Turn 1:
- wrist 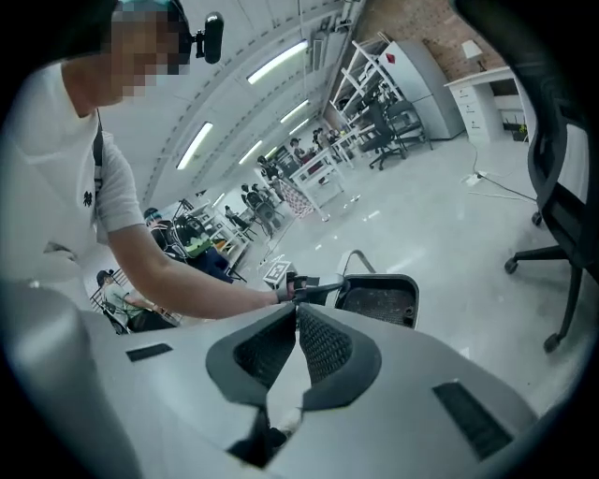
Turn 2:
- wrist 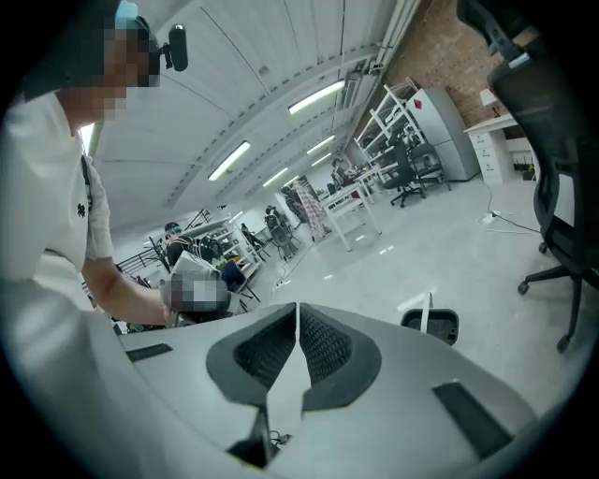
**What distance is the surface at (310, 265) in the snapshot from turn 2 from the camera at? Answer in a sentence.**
It's roughly 2.28 metres from the lens.

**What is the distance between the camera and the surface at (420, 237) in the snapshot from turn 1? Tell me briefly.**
Roughly 0.76 metres from the viewpoint.

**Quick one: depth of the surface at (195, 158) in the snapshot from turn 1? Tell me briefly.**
Depth: 2.90 metres.

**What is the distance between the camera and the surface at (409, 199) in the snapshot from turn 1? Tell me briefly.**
About 1.07 metres from the camera.

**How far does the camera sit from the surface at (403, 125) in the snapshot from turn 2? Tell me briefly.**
Roughly 1.90 metres from the viewpoint.

